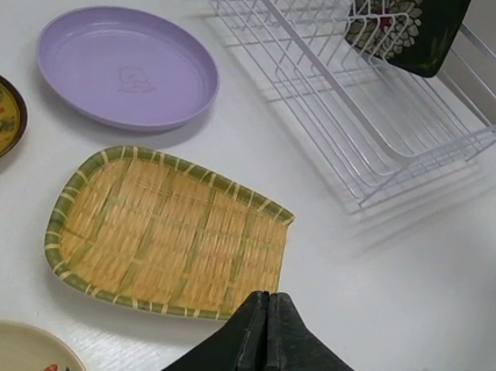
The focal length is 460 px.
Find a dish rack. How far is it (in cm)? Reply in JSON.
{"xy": [419, 133], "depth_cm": 67.2}
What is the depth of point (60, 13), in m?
0.550
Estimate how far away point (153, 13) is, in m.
0.608
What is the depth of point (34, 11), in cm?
53.6
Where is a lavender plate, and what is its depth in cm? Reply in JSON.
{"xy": [128, 68], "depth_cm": 52.8}
